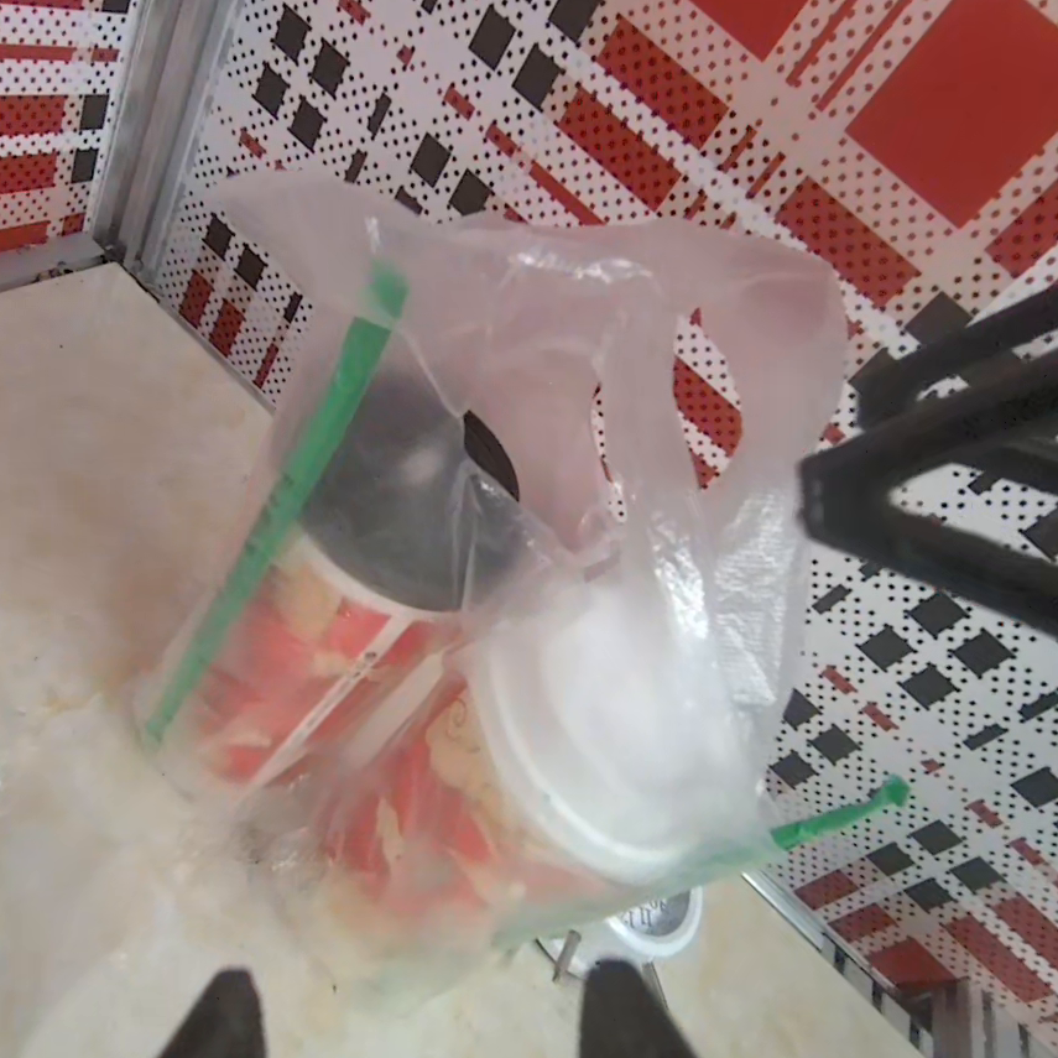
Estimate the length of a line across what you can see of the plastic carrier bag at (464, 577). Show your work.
True size ≈ 16.5 cm
Endpoints: (243, 546), (799, 624)
Apparent size = sqrt((799 - 243)^2 + (624 - 546)^2) = 561 px
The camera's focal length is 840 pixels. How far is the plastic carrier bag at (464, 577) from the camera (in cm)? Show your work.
Depth = focal length * true size / apparent size = 840 * 16.5 / 561 = 24.7 cm
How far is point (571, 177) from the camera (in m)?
0.45
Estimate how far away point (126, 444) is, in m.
0.45
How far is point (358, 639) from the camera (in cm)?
26.0
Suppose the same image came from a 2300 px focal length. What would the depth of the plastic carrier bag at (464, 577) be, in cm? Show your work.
Depth = focal length * true size / apparent size = 2300 * 16.5 / 561 = 67.6 cm
